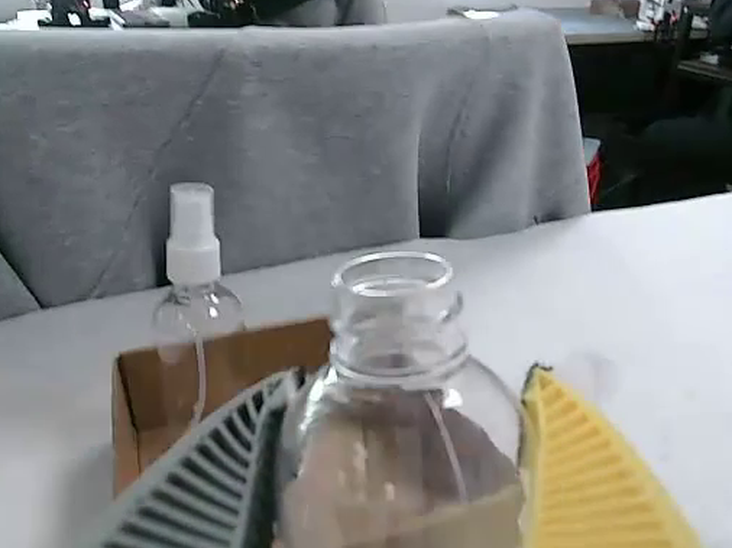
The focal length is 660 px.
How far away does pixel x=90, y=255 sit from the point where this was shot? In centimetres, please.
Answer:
About 46.0 cm
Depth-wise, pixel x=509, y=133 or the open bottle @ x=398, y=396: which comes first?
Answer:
The open bottle @ x=398, y=396
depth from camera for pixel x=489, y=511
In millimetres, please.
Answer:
About 99 mm
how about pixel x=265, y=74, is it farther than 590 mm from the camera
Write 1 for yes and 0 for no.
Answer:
0
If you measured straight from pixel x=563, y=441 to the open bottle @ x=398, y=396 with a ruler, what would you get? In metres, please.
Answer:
About 0.025 m
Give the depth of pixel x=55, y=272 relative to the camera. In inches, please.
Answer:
About 17.9 in
